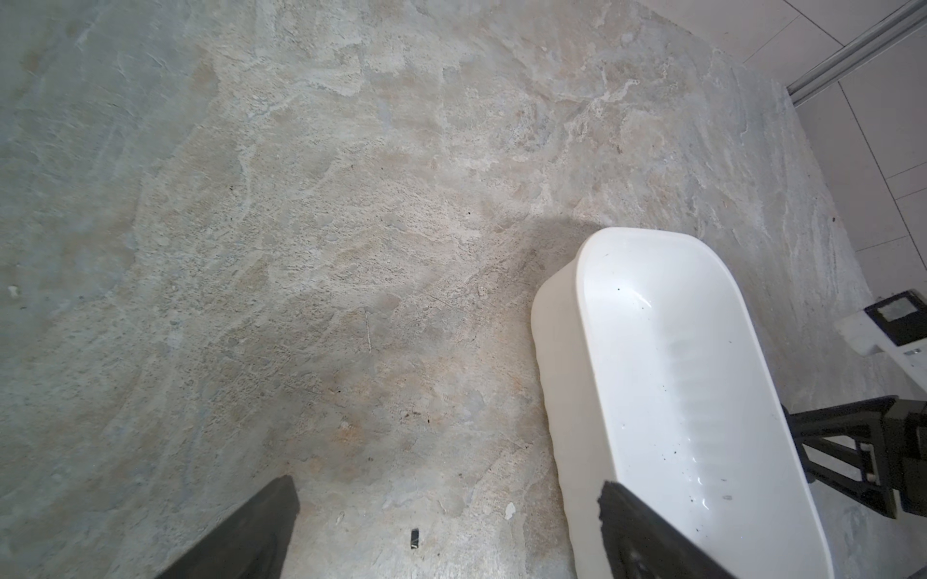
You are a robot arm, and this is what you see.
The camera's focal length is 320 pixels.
the bin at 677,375 left or right of hand: right
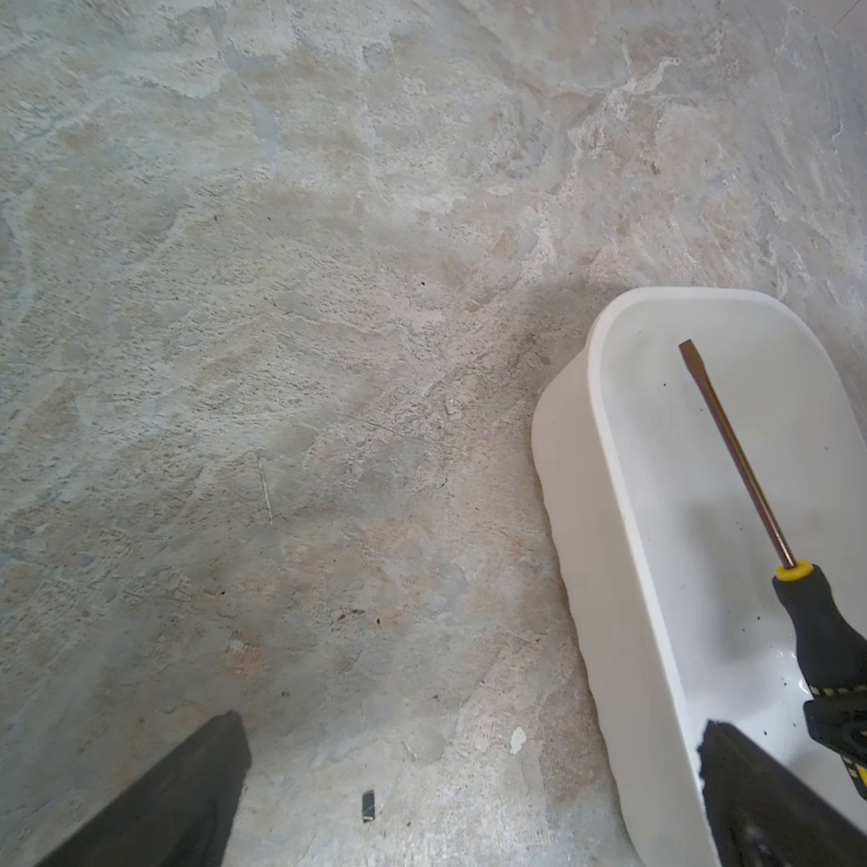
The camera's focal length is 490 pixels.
the screwdriver at 815,623 left or right of hand: right
